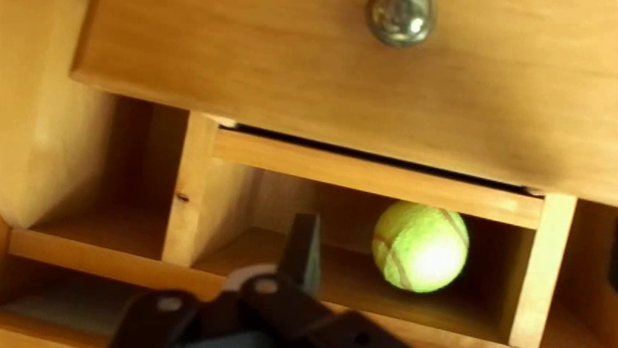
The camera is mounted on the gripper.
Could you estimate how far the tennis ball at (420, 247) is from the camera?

~319 mm

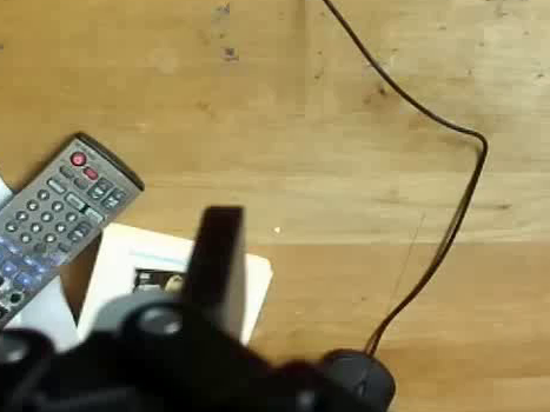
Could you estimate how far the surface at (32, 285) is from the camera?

~514 mm

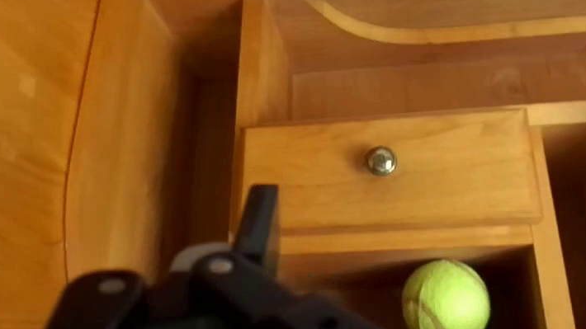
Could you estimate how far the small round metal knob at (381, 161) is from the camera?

~402 mm

